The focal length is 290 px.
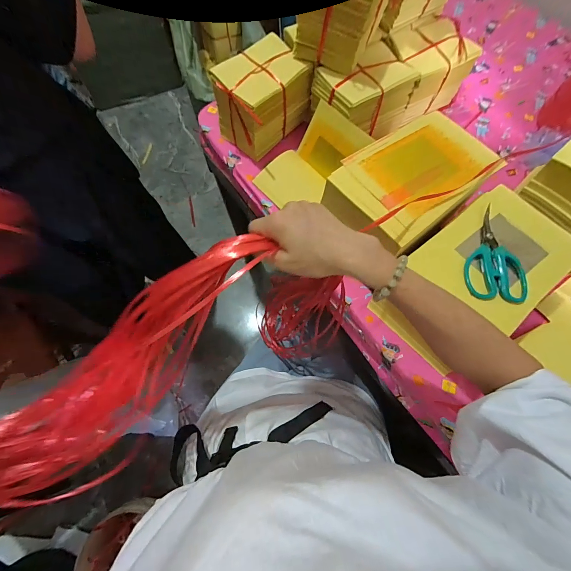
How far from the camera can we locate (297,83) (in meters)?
0.560

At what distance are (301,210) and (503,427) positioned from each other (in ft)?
0.877

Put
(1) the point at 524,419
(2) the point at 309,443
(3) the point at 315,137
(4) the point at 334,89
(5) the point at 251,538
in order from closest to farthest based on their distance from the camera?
1. (5) the point at 251,538
2. (1) the point at 524,419
3. (2) the point at 309,443
4. (4) the point at 334,89
5. (3) the point at 315,137

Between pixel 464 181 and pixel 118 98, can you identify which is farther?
pixel 118 98

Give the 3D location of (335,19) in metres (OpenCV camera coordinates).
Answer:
(0.080, -0.431, 0.472)

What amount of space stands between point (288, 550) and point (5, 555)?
53.39 inches

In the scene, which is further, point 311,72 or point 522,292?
point 311,72

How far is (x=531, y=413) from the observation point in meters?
0.253

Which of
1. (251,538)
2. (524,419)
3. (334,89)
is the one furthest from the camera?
(334,89)

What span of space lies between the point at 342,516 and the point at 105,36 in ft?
6.775

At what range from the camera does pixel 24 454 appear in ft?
1.140

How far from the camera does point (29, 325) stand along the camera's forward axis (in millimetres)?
846

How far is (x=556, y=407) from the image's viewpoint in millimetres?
259

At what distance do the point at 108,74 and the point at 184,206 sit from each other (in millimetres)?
835

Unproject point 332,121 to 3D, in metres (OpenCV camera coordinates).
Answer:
(0.089, -0.312, 0.556)

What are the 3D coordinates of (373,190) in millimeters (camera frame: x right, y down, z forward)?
(133, -144, 442)

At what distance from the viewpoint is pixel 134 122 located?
1.634 m

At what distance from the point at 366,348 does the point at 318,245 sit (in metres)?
0.307

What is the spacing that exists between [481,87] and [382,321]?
685 millimetres

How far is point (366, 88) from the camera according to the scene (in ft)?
1.739

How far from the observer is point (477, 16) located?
82.6 centimetres

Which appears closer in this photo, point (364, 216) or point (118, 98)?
point (364, 216)

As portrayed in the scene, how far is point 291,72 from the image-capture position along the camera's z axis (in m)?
0.545
